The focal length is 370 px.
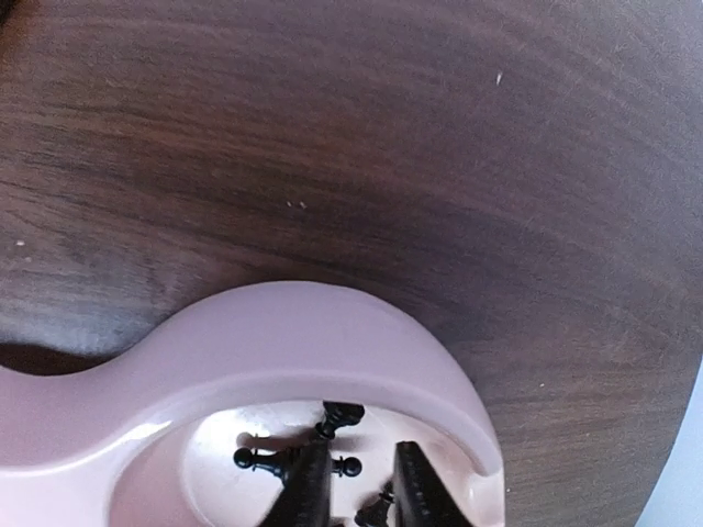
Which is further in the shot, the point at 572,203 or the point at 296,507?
the point at 572,203

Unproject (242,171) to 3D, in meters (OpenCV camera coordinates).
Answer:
(-0.040, -0.031, 0.122)

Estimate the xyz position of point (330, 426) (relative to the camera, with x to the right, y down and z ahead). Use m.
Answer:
(-0.010, 0.060, 0.126)

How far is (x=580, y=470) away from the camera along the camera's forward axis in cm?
17.5

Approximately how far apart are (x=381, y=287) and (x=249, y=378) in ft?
0.239

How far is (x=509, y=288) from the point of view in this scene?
0.150 meters

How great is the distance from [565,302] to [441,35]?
0.438 feet

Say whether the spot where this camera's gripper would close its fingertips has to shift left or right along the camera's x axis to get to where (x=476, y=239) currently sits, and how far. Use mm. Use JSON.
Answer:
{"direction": "right", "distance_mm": 46}

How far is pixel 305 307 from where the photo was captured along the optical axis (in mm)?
95

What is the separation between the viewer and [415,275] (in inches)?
5.49

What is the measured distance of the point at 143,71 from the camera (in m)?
0.110

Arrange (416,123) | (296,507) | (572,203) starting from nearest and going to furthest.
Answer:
1. (296,507)
2. (416,123)
3. (572,203)

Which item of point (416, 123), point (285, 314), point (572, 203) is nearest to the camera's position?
point (285, 314)

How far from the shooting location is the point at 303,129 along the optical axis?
126 millimetres

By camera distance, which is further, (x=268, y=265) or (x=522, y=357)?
(x=522, y=357)

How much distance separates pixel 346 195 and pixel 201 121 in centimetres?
5.9

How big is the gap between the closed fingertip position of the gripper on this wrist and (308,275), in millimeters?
65

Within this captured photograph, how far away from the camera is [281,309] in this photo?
0.306 ft

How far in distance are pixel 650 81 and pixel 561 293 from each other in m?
0.162

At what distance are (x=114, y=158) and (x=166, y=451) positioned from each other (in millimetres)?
108

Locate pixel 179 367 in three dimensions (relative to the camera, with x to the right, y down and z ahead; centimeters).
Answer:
(-4.0, 2.4, 7.6)

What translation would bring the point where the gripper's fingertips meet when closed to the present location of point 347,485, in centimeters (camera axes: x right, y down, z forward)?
(-0.6, 3.9, 4.3)

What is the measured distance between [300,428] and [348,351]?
6.5 cm

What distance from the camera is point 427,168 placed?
0.451ft

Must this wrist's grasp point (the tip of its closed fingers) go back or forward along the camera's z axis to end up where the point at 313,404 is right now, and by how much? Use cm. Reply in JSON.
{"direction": "forward", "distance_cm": 3.5}

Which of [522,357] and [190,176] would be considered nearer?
[190,176]

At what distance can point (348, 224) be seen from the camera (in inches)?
5.21
